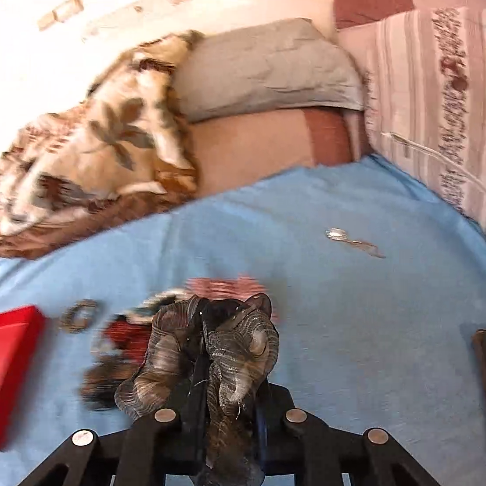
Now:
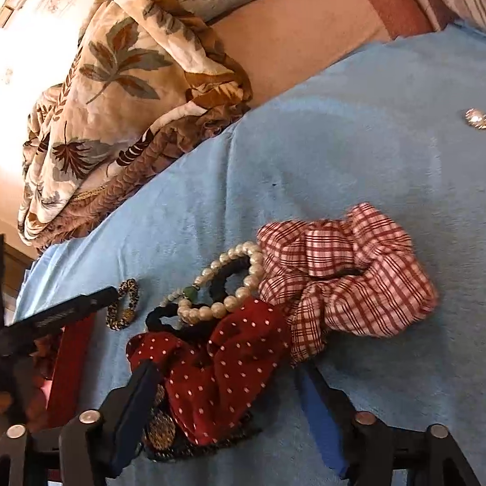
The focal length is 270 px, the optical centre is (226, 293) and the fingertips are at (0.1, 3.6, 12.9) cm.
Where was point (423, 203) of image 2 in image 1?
[284, 282]
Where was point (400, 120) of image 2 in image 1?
[288, 231]
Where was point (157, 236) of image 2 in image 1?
[108, 275]
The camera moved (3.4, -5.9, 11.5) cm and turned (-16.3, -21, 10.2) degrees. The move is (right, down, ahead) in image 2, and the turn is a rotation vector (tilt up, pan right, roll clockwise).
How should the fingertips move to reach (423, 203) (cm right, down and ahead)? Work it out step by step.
In image 1: (284, 282)
Lens distortion: too large to triangulate
Depth by eye ~ 11.8 cm
Right of the camera ~ 11.3 cm
Down from the camera ~ -5.1 cm
From the fingertips = (right, down, depth) - fingertips = (11.3, -5.1, 11.8) - (0.1, 3.6, 12.9) = (11.2, -8.7, -1.1) cm
Is that point where the fingertips would close? no
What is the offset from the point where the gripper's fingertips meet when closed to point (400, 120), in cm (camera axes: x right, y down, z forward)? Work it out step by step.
In image 1: (288, 231)
Lens distortion: too large to triangulate
Depth by eye ~ 14.6 cm
Right of the camera ~ 13.7 cm
Down from the camera ~ -13.5 cm
From the fingertips = (right, down, depth) - fingertips = (13.7, -13.5, 14.6) - (0.1, 3.6, 12.9) = (13.6, -17.1, 1.7) cm
Is that point where the fingertips would close? no
